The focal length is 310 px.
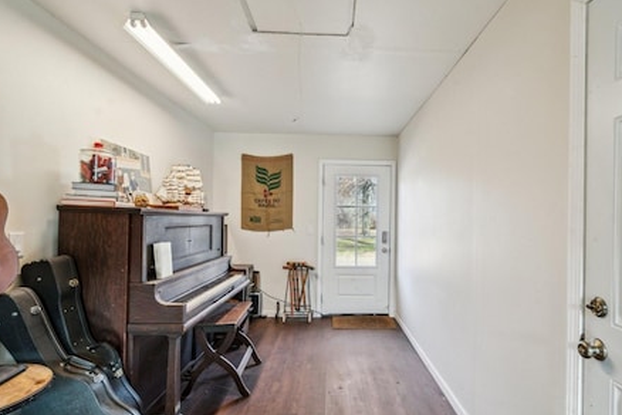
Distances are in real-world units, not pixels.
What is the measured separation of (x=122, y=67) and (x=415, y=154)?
8.78ft

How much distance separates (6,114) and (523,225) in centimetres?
259

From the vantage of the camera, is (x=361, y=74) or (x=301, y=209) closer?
(x=361, y=74)

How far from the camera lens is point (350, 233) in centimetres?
419

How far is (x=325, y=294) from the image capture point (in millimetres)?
4195

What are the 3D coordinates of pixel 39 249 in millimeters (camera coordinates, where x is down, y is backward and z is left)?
(245, -1943, 1485)

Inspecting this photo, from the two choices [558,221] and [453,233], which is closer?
[558,221]

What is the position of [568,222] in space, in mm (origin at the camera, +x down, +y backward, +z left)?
(57, -1024, -976)

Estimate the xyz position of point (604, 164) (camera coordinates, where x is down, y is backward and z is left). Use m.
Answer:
(-0.15, -0.91, -0.99)

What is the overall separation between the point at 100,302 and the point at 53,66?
140 cm

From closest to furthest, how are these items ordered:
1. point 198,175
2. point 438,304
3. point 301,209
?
point 438,304 → point 198,175 → point 301,209

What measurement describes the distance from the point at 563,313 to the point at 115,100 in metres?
3.06

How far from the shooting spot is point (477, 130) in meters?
1.81

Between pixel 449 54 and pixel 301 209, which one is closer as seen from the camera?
pixel 449 54

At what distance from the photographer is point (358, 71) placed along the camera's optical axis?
2399mm

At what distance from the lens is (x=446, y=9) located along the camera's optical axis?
1.62m

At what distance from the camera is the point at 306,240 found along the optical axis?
4273 mm

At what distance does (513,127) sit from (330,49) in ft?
4.23

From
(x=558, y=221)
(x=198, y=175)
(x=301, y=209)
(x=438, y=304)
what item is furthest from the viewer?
(x=301, y=209)

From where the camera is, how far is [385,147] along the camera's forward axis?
4.18 meters

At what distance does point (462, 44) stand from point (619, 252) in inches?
63.4

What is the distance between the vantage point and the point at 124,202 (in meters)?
2.24

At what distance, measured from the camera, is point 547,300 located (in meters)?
1.13
